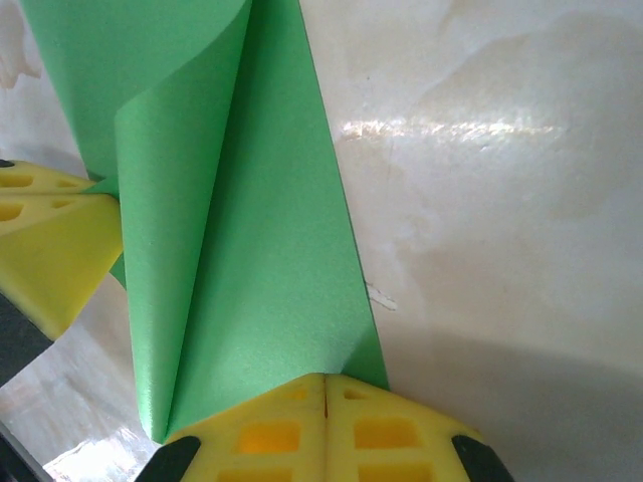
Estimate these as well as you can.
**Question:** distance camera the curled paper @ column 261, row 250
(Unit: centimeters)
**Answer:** 9.1

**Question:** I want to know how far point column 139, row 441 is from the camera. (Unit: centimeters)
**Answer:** 17.4

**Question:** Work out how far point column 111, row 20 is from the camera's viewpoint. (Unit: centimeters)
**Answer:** 10.4

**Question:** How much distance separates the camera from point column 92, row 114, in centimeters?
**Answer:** 12.2

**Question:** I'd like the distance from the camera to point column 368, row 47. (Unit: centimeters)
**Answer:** 6.6

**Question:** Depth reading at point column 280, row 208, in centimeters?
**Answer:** 8.5

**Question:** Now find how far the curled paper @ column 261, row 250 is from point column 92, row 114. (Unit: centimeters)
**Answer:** 7.8

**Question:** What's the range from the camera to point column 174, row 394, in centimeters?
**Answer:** 13.3

